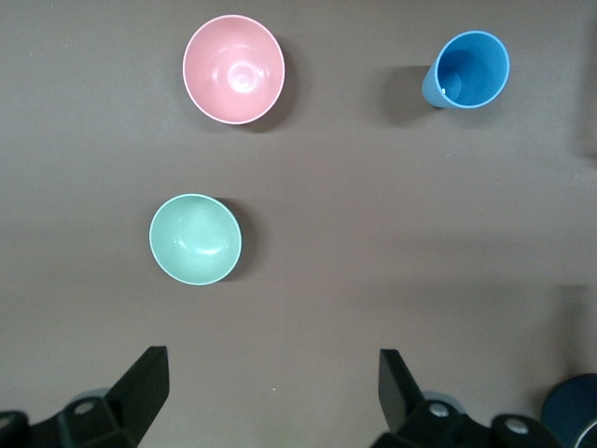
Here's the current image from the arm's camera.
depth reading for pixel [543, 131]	513 mm
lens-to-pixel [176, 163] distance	555 mm
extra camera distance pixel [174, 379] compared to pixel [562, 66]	129 mm
